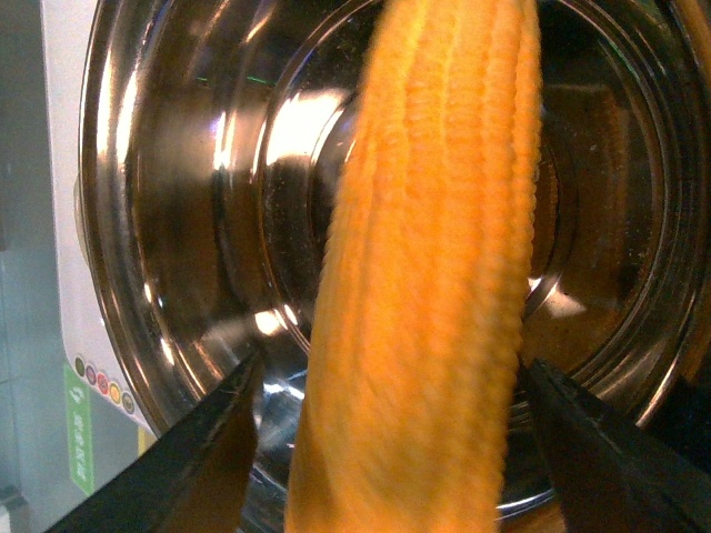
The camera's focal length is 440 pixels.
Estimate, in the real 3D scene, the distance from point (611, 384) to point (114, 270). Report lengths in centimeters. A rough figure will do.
Straight line: 20 cm.

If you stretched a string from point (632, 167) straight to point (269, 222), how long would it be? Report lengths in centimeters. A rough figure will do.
Somewhere around 16 cm.

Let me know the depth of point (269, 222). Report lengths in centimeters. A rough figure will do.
The camera is 23 cm from point (269, 222).

